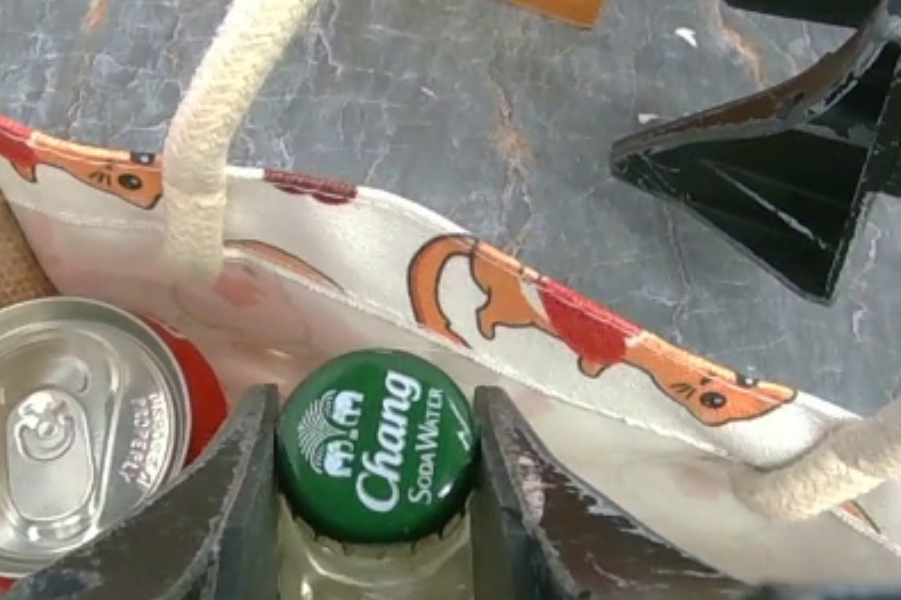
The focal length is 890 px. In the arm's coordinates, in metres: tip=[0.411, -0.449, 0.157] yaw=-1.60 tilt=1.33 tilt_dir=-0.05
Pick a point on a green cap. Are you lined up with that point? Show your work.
Green cap: pixel (375, 434)
Spot straight below the gripper: (382, 405)
Gap right in the image ≈ -0.003 m
Gap up in the image ≈ -0.014 m
Image right, in the arm's axes = (cos(yaw), sin(yaw)) = (cos(-1.60), sin(-1.60)) = (-0.029, -1.000)
Image up, in the arm's axes = (-sin(yaw), cos(yaw)) = (1.000, -0.029)
Move = gap right × image right + gap up × image up = -0.003 × (-0.029, -1.000) + (-0.014) × (1.000, -0.029) = (-0.014, 0.003) m
Target = tip + move = (0.411, -0.449) + (-0.014, 0.003) = (0.397, -0.446) m
Distance to move = √((-0.014)² + 0.003²) = 0.014 m
Lined up (within 0.02 m)? 0.014 < 0.02, so yes
